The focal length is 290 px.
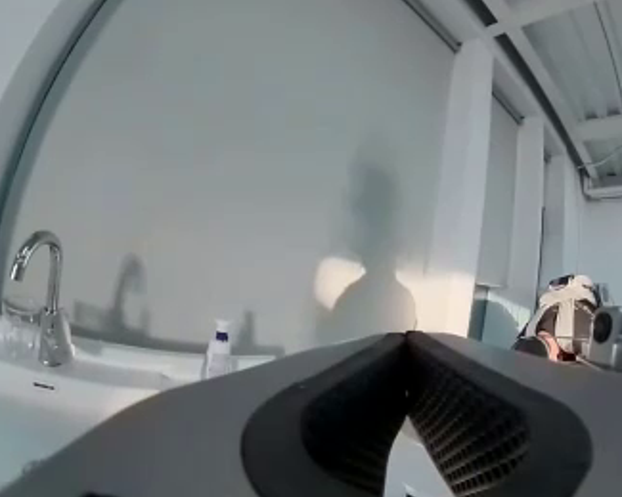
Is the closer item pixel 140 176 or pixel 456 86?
pixel 140 176

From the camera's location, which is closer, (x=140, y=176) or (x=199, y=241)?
(x=140, y=176)

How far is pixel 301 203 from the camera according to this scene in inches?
38.39

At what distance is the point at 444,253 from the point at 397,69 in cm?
92.0

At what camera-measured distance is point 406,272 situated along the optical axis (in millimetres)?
1237

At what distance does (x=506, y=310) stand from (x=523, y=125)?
1558mm

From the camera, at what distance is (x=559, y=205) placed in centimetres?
207.0

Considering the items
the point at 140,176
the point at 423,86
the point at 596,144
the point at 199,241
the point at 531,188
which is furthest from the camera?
the point at 596,144

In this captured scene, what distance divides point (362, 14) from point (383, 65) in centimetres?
26.1

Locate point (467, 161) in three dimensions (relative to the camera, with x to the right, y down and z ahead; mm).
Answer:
(765, -429, 1239)

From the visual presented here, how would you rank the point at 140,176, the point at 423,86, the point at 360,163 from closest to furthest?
the point at 140,176
the point at 360,163
the point at 423,86

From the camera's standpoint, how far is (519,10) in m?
1.029

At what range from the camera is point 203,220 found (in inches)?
32.73

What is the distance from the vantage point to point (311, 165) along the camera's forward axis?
38.60 inches

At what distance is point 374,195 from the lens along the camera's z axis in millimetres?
1122

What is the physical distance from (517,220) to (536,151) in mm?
615

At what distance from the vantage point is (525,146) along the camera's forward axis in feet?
5.818

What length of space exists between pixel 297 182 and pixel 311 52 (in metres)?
0.494

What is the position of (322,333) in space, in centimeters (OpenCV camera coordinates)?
(3.3, 30.1, 103.8)

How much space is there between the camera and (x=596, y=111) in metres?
1.632

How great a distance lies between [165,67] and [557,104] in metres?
2.667

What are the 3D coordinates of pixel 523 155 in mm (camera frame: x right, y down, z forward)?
(1651, -717, 1779)

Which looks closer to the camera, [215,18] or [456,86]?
[215,18]
